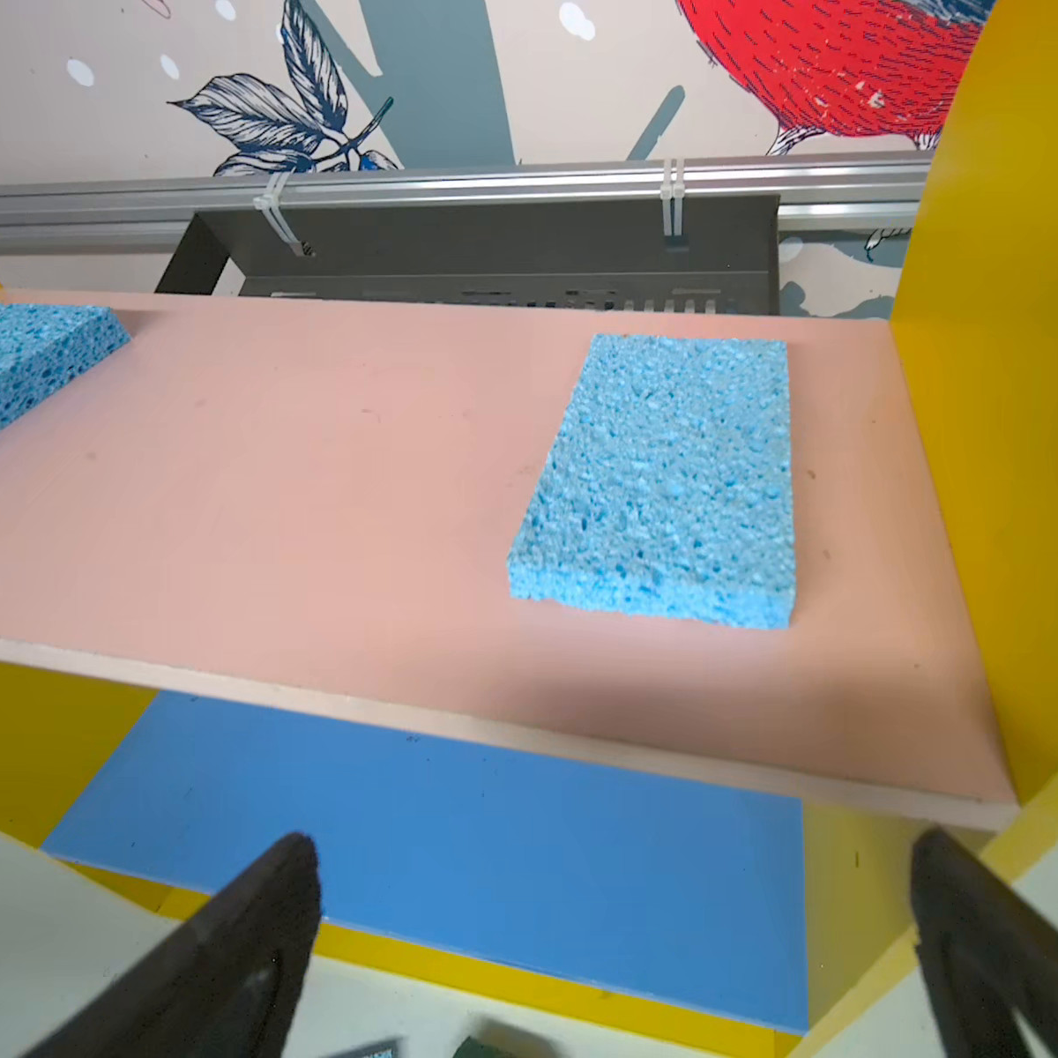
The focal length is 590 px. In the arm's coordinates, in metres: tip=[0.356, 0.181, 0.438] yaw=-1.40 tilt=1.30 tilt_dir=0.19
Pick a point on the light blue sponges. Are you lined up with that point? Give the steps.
Light blue sponges: pixel (656, 476)
Where the gripper would land, going straight down: (624, 918)
Offset right in the image ≈ 0.011 m
Offset up in the image ≈ 0.104 m
Image right, in the arm's axes = (cos(yaw), sin(yaw)) = (cos(-1.40), sin(-1.40)) = (0.170, -0.985)
Image up, in the arm's axes = (-sin(yaw), cos(yaw)) = (0.985, 0.170)
Move = offset right * image right + offset up * image up = 0.011 * (0.170, -0.985) + 0.104 * (0.985, 0.170) = (0.104, 0.007) m
Goal = tip + move = (0.356, 0.181) + (0.104, 0.007) = (0.460, 0.188) m
Length of the move = sqrt(0.104^2 + 0.007^2) = 0.104 m
Lined up (within 0.02 m)? 0.104 >= 0.02, so no
